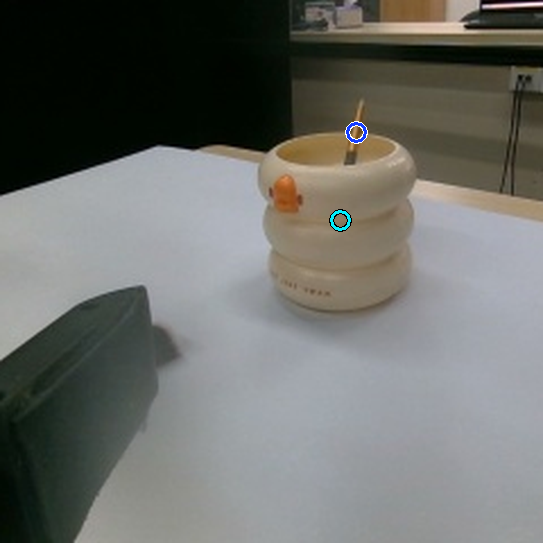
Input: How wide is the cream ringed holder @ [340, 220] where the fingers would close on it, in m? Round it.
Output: About 0.10 m.
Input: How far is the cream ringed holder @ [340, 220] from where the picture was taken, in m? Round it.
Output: About 0.29 m.
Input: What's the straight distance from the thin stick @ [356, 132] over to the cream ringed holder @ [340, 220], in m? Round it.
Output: About 0.09 m.
